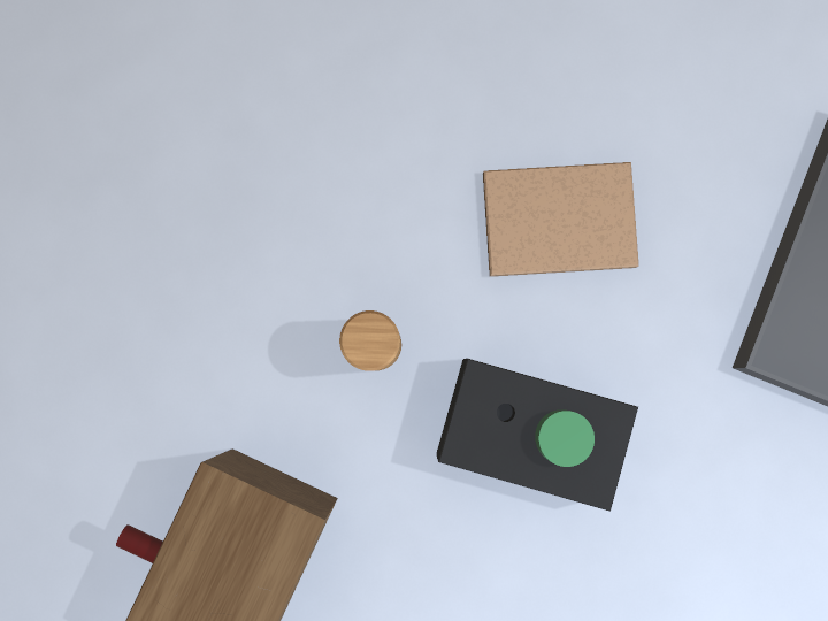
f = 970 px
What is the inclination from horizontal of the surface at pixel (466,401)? About 0 deg.
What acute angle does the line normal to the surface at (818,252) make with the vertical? About 0 deg.
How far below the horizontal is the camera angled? About 87 deg.
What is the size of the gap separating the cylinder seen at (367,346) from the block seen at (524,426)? About 2.9 cm.
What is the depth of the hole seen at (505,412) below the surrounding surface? About 1.1 cm.
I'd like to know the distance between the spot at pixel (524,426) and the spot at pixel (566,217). About 10.4 cm.
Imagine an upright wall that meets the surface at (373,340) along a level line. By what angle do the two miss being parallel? About 90 deg.
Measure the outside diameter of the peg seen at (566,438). About 2.3 cm.
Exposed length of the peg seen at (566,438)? About 1.3 cm.
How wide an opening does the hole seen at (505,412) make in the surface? About 0.8 cm.
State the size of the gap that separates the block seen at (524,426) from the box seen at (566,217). About 4.1 cm.
